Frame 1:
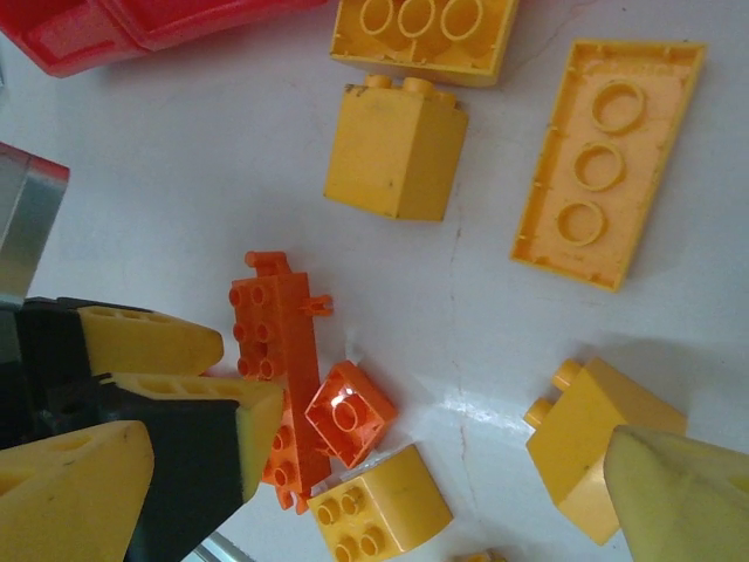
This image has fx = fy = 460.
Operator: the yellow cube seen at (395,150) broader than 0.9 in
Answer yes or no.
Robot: Yes
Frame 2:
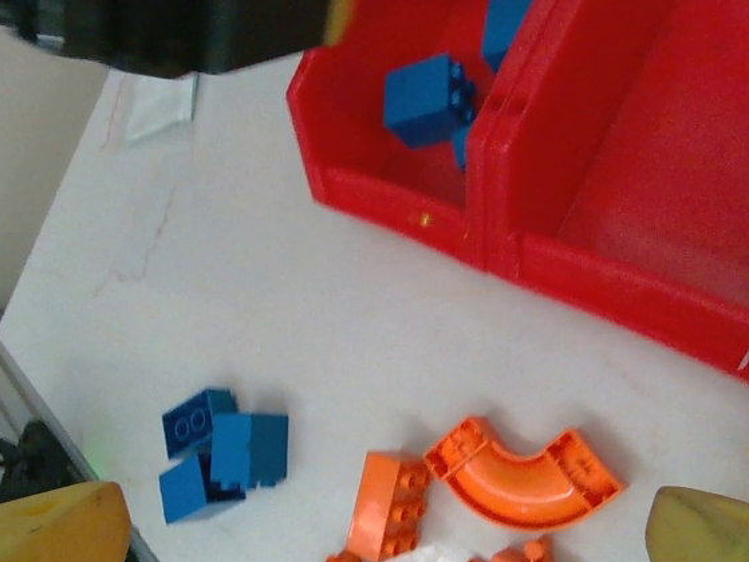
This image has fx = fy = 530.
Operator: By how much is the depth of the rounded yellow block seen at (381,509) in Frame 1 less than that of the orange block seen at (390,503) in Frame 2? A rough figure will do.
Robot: 3 in
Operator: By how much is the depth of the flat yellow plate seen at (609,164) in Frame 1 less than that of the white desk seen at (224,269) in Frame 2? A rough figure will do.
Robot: 10 in
